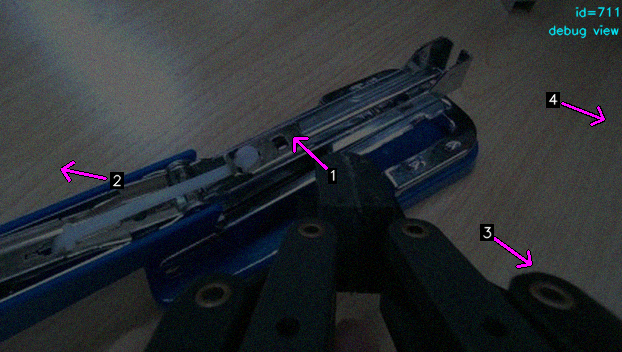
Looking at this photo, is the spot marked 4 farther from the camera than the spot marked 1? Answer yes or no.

yes

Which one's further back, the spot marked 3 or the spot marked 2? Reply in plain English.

The spot marked 2, I'd say.

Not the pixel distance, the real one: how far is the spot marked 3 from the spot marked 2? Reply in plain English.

The distance is about 0.191 m.

